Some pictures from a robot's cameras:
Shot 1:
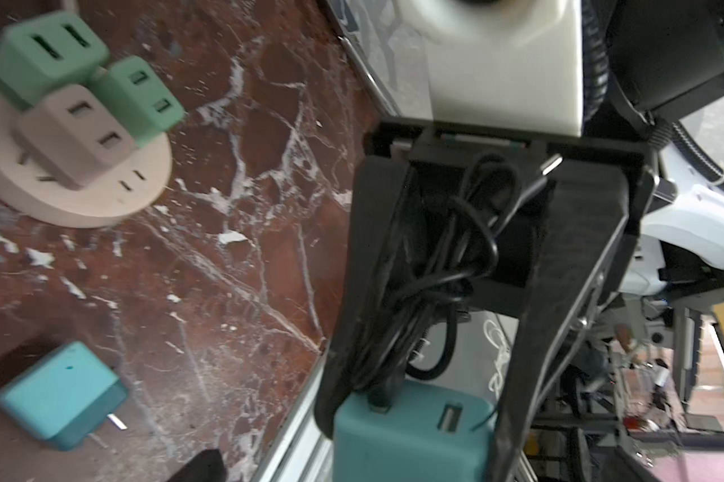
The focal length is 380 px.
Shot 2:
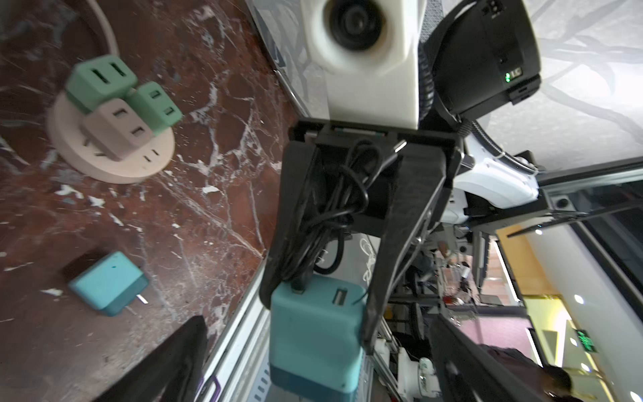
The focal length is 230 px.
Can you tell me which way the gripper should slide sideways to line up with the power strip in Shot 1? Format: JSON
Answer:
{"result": "left"}
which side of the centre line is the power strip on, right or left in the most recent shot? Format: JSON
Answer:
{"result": "left"}
